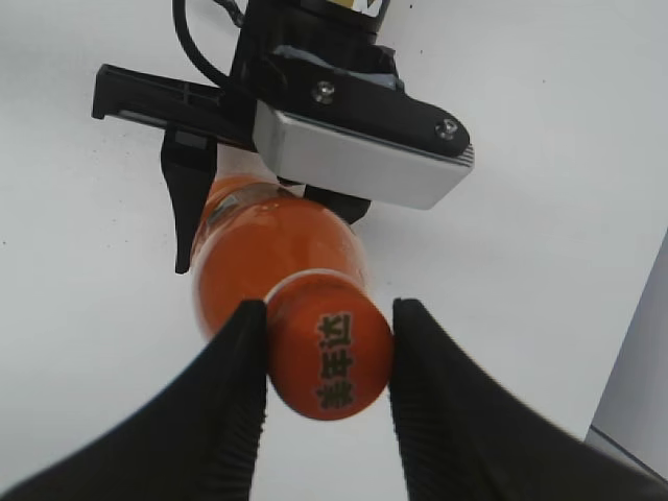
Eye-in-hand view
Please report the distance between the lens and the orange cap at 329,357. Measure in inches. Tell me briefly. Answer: Along the camera's viewing axis, the orange cap at 329,357 is 4.3 inches out.
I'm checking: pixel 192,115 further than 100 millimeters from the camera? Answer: yes
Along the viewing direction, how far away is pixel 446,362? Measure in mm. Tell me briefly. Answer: Along the camera's viewing axis, pixel 446,362 is 89 millimeters out.
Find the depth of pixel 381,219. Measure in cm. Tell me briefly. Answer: From the lens, pixel 381,219 is about 37.9 centimeters away.
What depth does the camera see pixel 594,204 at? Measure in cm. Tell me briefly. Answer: Pixel 594,204 sits 43.2 centimeters from the camera.
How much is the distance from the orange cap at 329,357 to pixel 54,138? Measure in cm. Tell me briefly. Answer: The 3D distance between the orange cap at 329,357 and pixel 54,138 comes to 26.3 centimeters.
